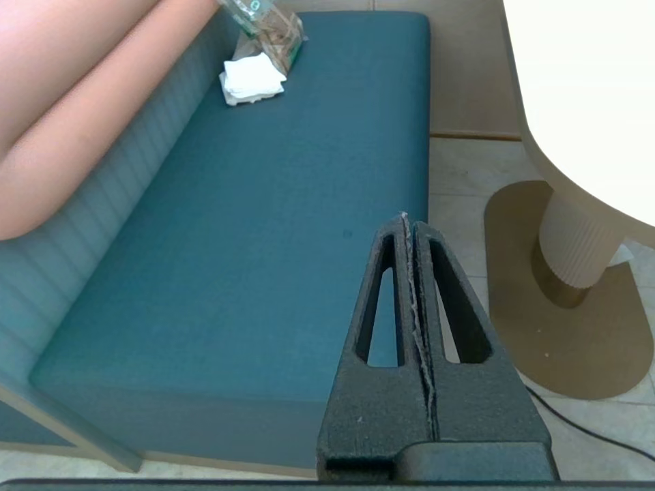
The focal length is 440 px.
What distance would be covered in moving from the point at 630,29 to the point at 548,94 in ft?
0.661

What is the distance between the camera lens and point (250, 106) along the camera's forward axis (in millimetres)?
1029

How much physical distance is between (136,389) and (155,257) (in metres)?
0.214

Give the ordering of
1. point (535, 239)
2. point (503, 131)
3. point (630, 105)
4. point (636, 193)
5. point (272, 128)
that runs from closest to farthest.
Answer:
point (636, 193), point (630, 105), point (272, 128), point (535, 239), point (503, 131)

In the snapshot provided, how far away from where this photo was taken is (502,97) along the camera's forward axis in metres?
1.487

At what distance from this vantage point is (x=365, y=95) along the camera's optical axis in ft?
3.334

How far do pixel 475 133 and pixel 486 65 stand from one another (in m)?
0.254

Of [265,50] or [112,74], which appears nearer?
[112,74]

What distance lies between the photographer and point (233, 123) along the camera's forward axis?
3.236 feet

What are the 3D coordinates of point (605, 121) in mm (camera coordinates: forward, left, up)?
(406, -267, 119)

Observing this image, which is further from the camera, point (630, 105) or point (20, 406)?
point (20, 406)

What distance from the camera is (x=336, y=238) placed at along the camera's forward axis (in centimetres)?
73.6

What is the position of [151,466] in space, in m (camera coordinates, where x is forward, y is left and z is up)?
(0.916, 0.349, -0.443)

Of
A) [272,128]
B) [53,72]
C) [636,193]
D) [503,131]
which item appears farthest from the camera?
[503,131]

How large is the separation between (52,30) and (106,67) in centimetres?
8.7

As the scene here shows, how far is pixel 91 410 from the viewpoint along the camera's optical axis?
2.335ft

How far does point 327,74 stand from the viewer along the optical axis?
109.6 centimetres

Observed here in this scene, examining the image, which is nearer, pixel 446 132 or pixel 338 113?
pixel 338 113

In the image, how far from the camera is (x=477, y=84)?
4.864 feet

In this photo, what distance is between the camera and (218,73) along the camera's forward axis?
1.120 m

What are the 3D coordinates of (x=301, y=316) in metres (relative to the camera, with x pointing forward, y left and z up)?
(0.647, 0.035, -0.101)

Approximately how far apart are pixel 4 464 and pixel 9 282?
0.618 metres

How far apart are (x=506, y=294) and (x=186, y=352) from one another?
805 millimetres
